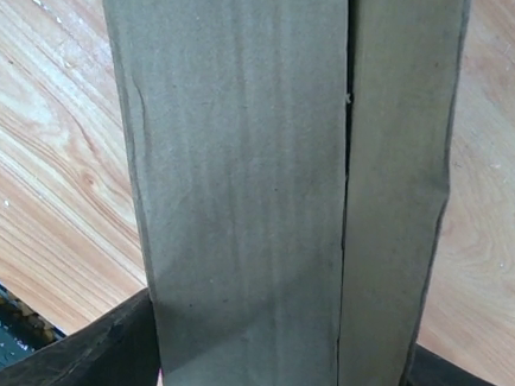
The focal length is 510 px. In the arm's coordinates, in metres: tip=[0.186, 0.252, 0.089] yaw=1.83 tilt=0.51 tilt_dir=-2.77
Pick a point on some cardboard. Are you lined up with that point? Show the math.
Cardboard: pixel (227, 26)
Going straight down, the gripper lands at: (248, 302)
Offset right in the picture ~ 0.001 m
Offset up in the picture ~ 0.073 m
Picture right, in the arm's axes = (cos(yaw), sin(yaw)) = (cos(1.83), sin(1.83)) = (-0.256, 0.967)
Picture up, in the arm's axes = (-sin(yaw), cos(yaw)) = (-0.967, -0.256)
Move = offset right * picture right + offset up * picture up = 0.001 * (-0.256, 0.967) + 0.073 * (-0.967, -0.256) = (-0.071, -0.018) m
Goal = tip + move = (0.186, 0.252) + (-0.071, -0.018) = (0.115, 0.234) m
Distance to move = sqrt((-0.071)**2 + (-0.018)**2) = 0.073 m
Lined up (within 0.02 m)? 0.073 >= 0.02, so no
